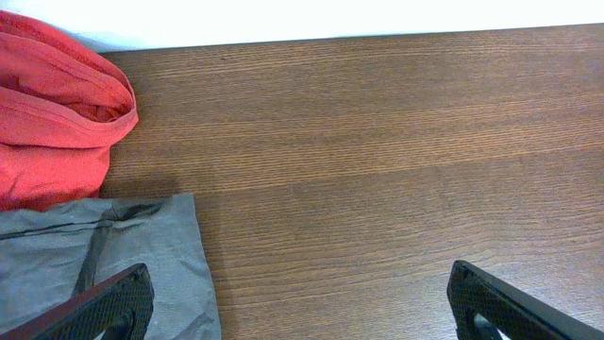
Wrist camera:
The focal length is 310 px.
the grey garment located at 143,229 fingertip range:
0.180 m.
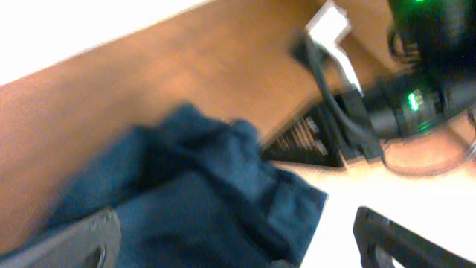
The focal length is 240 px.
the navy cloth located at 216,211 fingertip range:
0.231 m.
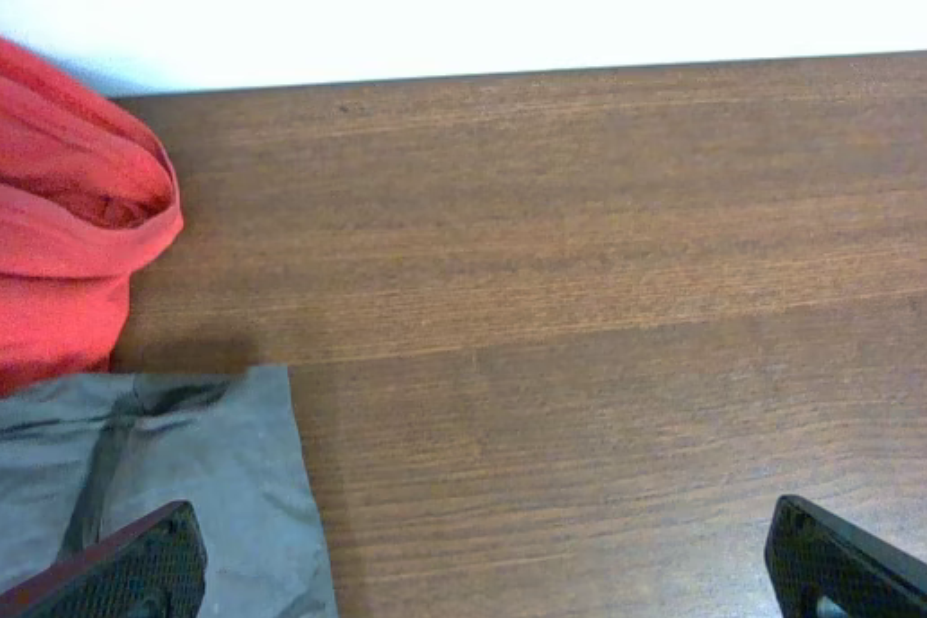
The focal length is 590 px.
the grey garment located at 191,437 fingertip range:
0.179 m.
